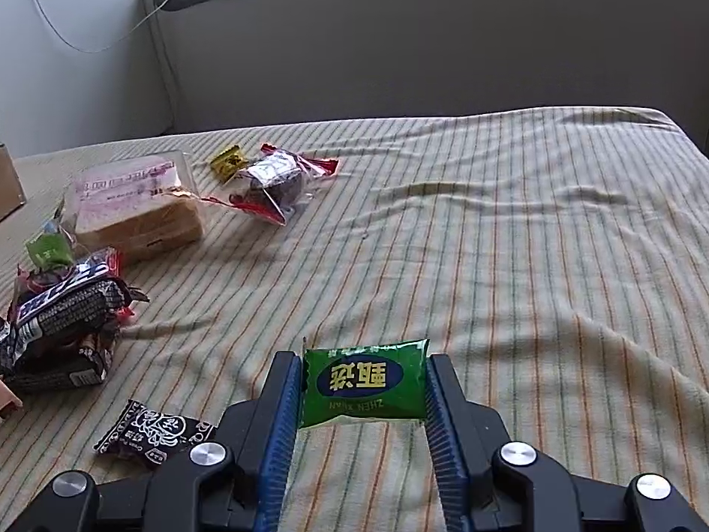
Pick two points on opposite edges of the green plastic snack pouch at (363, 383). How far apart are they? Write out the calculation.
Actual size ≈ 1.8 cm
Edge pixels: (360, 347), (366, 417)
Size in the image = sqrt((366 - 360)^2 + (417 - 347)^2) = 70 px
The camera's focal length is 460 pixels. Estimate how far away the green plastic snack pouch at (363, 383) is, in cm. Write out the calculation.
Depth = focal length * actual size / size in the image = 460 * 1.8 / 70 = 11.8 cm
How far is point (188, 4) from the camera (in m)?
0.764
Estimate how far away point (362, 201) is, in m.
0.291
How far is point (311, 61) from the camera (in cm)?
78.1
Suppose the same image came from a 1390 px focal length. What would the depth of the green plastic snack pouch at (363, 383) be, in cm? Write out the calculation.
Depth = focal length * actual size / size in the image = 1390 * 1.8 / 70 = 35.7 cm
